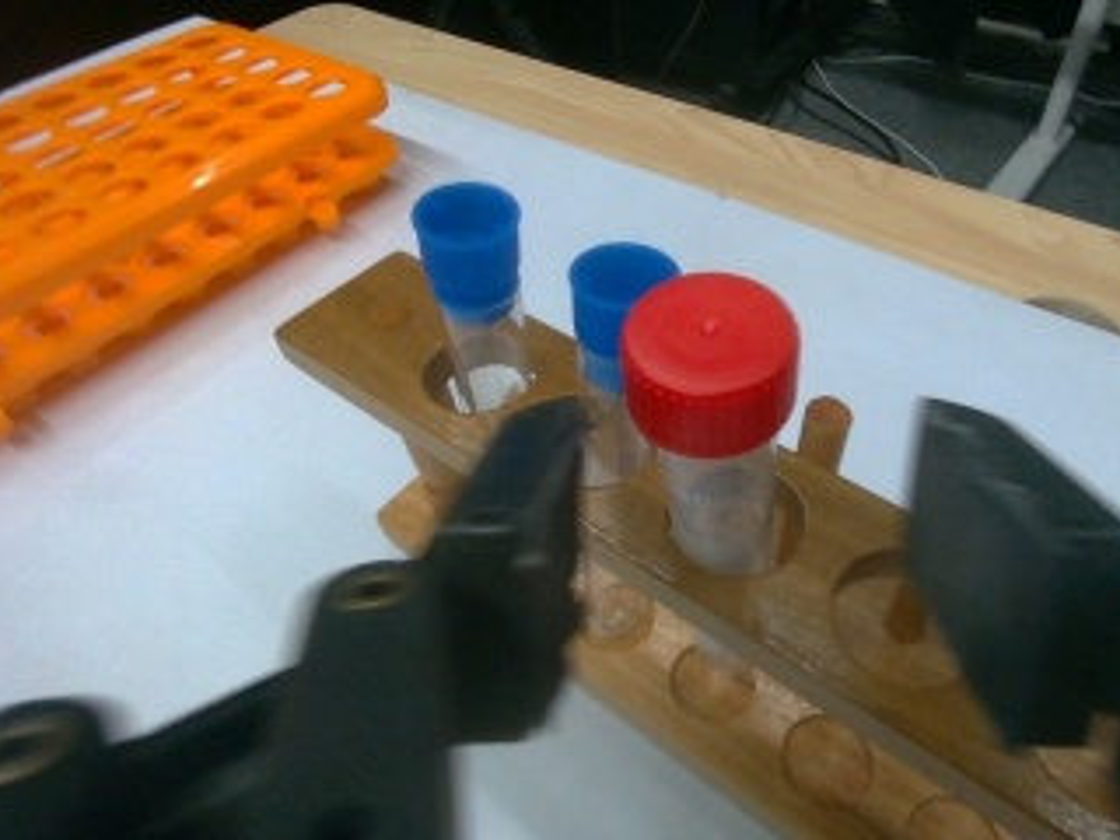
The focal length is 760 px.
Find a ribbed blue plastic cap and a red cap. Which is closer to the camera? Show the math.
Ribbed blue plastic cap: pixel (467, 215), depth ~ 11.9 cm
Red cap: pixel (712, 337), depth ~ 8.6 cm
Comparison: 8.6 < 11.9
Closer to the camera: red cap
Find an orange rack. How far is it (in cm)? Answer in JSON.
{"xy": [117, 183], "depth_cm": 26.9}
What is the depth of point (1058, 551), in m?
0.066
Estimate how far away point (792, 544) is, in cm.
12.3
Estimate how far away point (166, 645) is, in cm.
20.4
